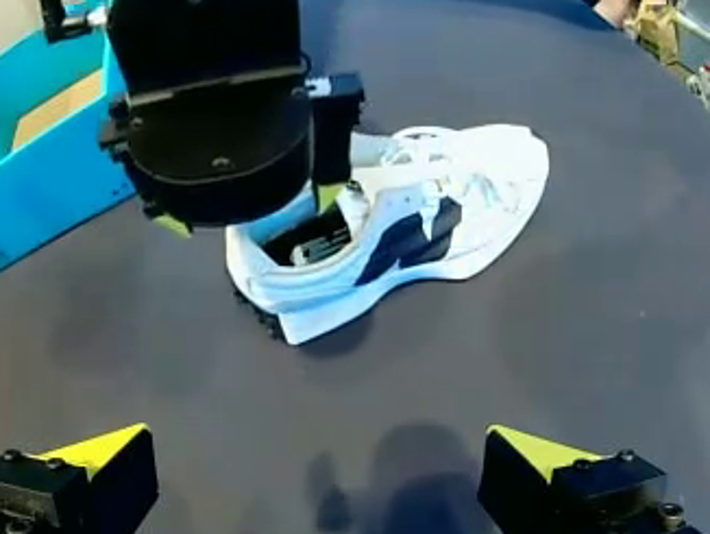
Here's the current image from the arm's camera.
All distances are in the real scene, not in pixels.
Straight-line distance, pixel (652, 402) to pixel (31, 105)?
Approximately 98.9 cm.
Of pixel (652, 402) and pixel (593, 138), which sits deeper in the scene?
Pixel (593, 138), by depth.
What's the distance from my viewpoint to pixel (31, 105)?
The camera is 65.5 cm from pixel (31, 105).
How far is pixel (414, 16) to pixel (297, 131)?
Somewhere around 54.0 cm.
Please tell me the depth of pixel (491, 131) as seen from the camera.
36.7 cm.
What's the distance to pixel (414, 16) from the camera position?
Depth: 58.1 cm.
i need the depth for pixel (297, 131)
Roughly 15.1 cm.
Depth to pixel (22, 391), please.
The depth is 39.8 cm.
